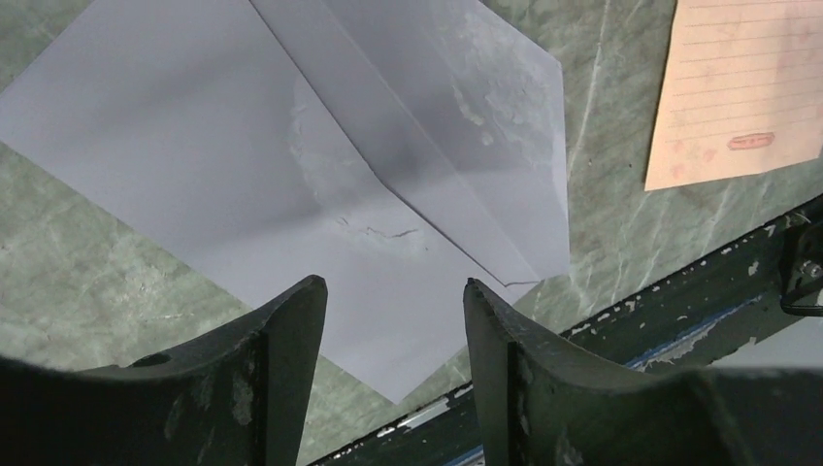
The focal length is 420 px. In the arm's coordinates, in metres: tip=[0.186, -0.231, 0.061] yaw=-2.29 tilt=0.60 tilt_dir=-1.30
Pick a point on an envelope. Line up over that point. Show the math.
Envelope: at (243, 185)
Going straight down, the gripper lands at: (359, 234)
Offset right in the picture ≈ -0.047 m
Offset up in the picture ≈ 0.027 m
Picture right, in the arm's axes = (cos(yaw), sin(yaw)) = (cos(-2.29), sin(-2.29)) = (-0.659, -0.752)
Picture up, in the arm's axes = (-sin(yaw), cos(yaw)) = (0.752, -0.659)
Move = offset right × picture right + offset up × picture up = -0.047 × (-0.659, -0.752) + 0.027 × (0.752, -0.659) = (0.051, 0.018) m
Goal = tip + move = (0.186, -0.231) + (0.051, 0.018) = (0.237, -0.213) m
Distance to move = √(0.051² + 0.018²) = 0.054 m
Lined up already (within 0.02 m)? 0.054 ≥ 0.02, so no
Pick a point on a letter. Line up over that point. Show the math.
Letter: at (741, 87)
Going straight down, the gripper lands at: (359, 234)
Offset right in the picture ≈ 0.214 m
Offset up in the picture ≈ 0.062 m
Picture right, in the arm's axes = (cos(yaw), sin(yaw)) = (cos(-2.29), sin(-2.29)) = (-0.659, -0.752)
Picture up, in the arm's axes = (-sin(yaw), cos(yaw)) = (0.752, -0.659)
Move = offset right × picture right + offset up × picture up = 0.214 × (-0.659, -0.752) + 0.062 × (0.752, -0.659) = (-0.094, -0.202) m
Goal = tip + move = (0.186, -0.231) + (-0.094, -0.202) = (0.092, -0.433) m
Distance to move = √((-0.094)² + (-0.202)²) = 0.223 m
Lined up already (within 0.02 m)? 0.223 ≥ 0.02, so no
